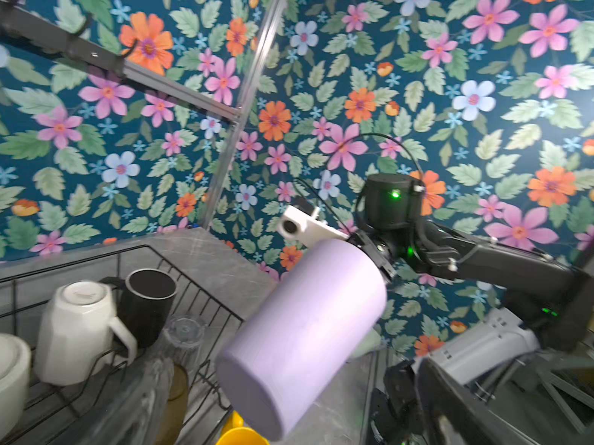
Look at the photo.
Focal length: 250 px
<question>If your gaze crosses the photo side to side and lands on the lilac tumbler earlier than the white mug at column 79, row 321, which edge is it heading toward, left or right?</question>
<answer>left</answer>
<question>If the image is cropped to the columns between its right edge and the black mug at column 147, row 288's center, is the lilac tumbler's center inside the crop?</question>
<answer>yes</answer>
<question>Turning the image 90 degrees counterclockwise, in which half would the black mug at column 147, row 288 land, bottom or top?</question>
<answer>bottom</answer>
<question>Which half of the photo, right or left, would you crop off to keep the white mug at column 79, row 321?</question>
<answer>right</answer>
